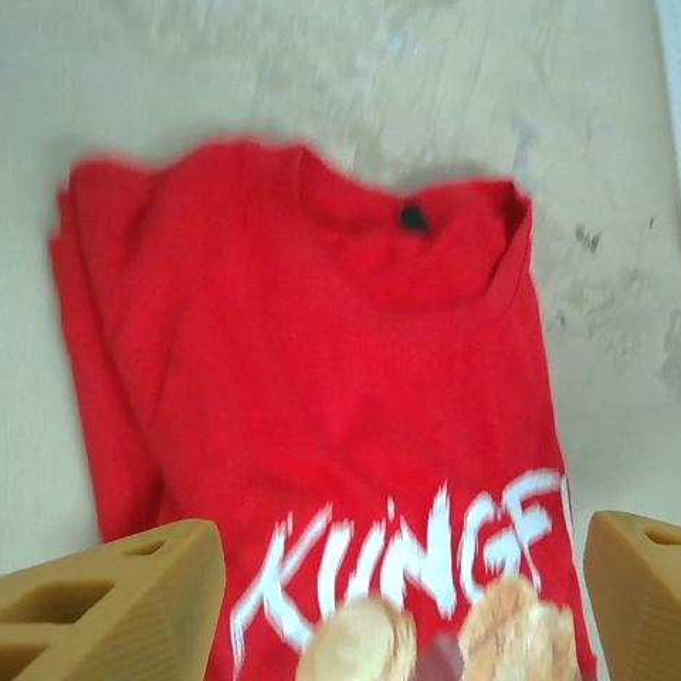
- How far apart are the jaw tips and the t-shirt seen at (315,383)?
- From the end effector fingertips to the t-shirt seen at (315,383) it is 153 mm.
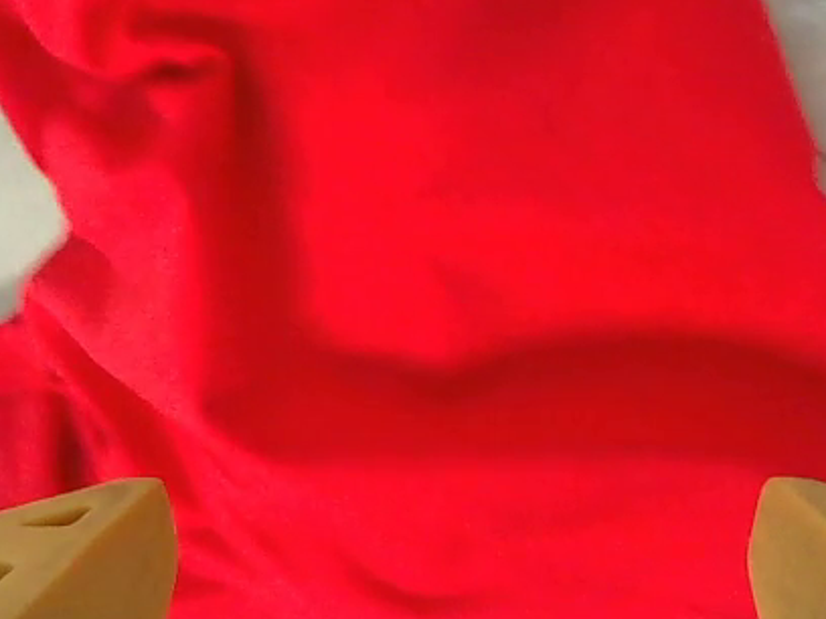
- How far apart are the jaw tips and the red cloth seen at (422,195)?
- From the end effector fingertips to the red cloth seen at (422,195) it is 86 mm.
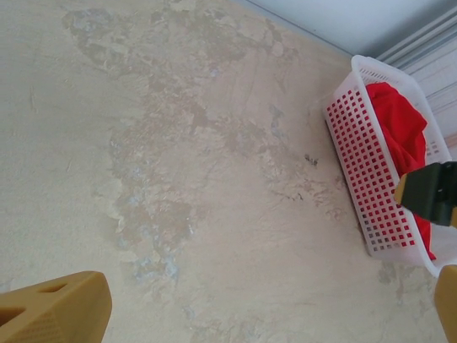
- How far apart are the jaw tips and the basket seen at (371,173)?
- From the end effector fingertips to the basket seen at (371,173) it is 435 mm.
